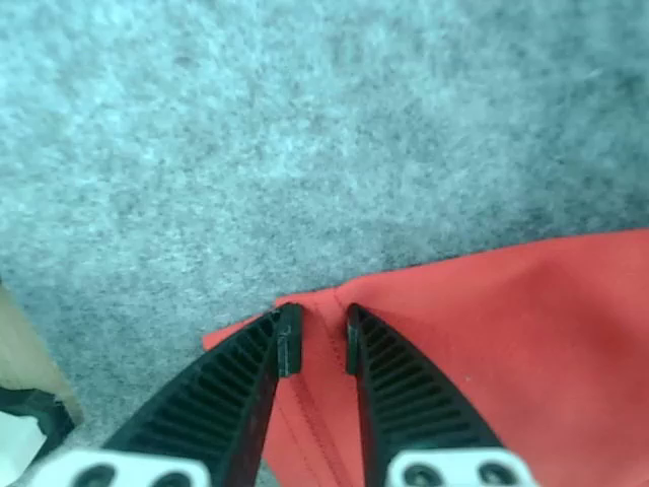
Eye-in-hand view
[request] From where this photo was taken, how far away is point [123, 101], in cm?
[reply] The camera is 12.4 cm from point [123, 101].
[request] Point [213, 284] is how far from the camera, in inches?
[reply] 5.8 in, roughly.
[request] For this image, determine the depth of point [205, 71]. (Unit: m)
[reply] Point [205, 71] sits about 0.120 m away.
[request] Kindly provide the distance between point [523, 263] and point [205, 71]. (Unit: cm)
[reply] That's roughly 10.7 cm.
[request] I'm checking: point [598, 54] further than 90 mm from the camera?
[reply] yep
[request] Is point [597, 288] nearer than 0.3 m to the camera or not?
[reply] yep
